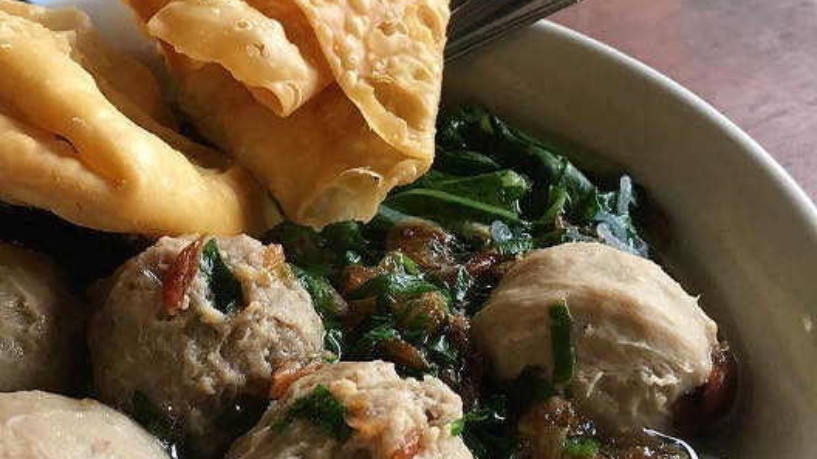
Give the depth of the chopped green onion at <562, 346> relative to the camera. Measure in millimeters. Roughly is fine. Leave out the unit. Answer: 300
What is the depth value of the spot at <399, 59> (millimeters)? Roughly is fine. Leave out the unit. Answer: 320
Guess how far the spot at <359, 153> is from the lens. Measure in millimeters. Roughly is fine. Leave out the unit. Answer: 319
What's the distance from my viewpoint to the spot at <700, 249> (millimeters)? Roughly is fine. Leave out the unit. Answer: 328
What depth does the camera see the spot at <502, 351> at (millimeters)? Roughly is fine. Leave out the unit. Answer: 307
